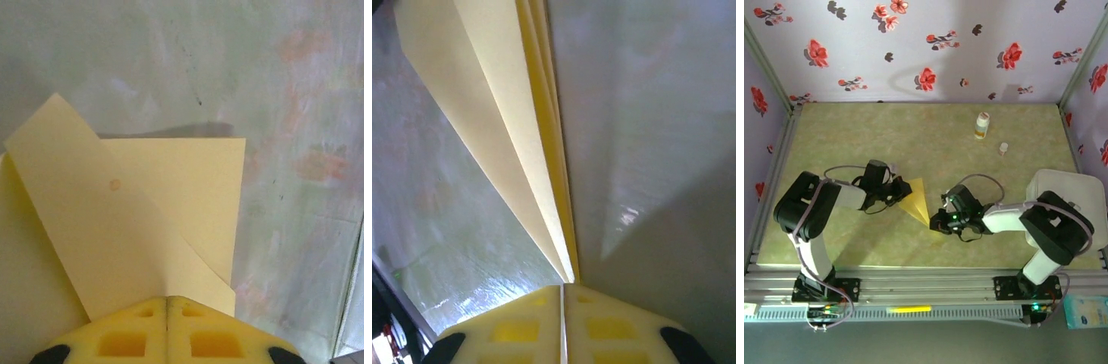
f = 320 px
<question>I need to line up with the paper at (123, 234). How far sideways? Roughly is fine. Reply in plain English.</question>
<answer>Estimate: 0.01 metres left.</answer>
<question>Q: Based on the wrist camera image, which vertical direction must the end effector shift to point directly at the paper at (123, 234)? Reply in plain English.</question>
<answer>Should be up.</answer>
